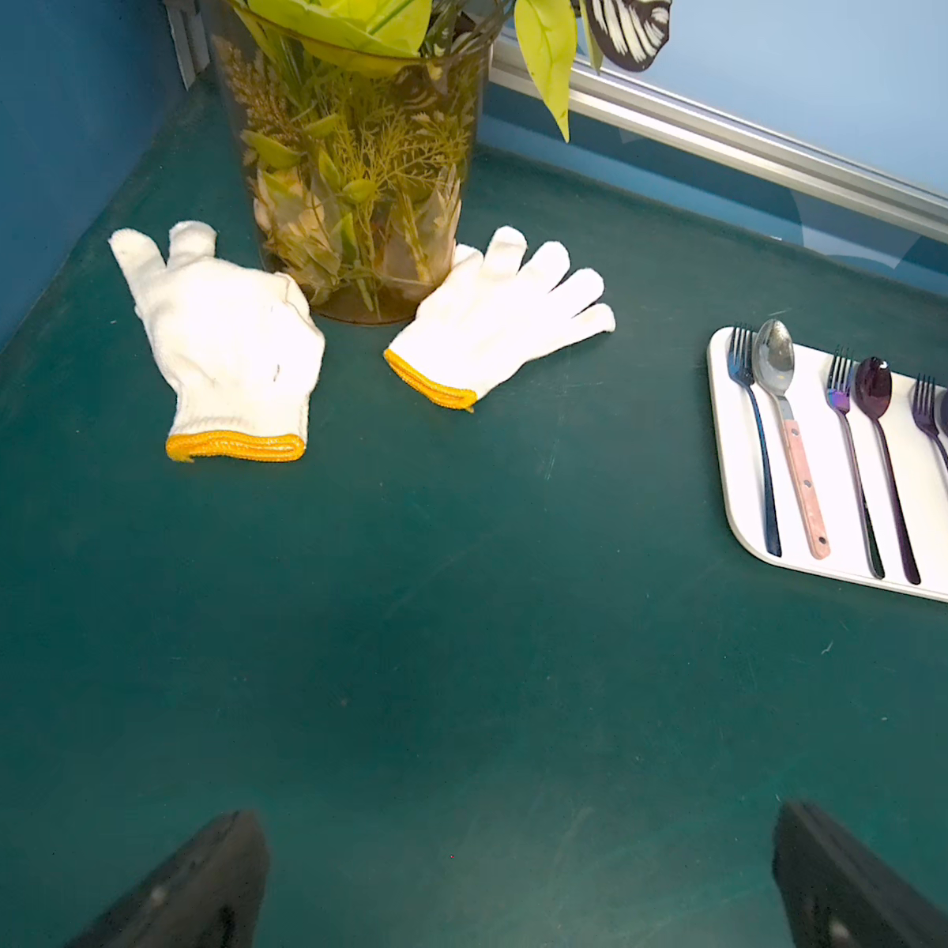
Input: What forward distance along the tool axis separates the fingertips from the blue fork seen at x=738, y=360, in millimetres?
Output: 379 millimetres
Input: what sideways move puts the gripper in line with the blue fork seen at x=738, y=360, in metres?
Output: right: 0.180 metres
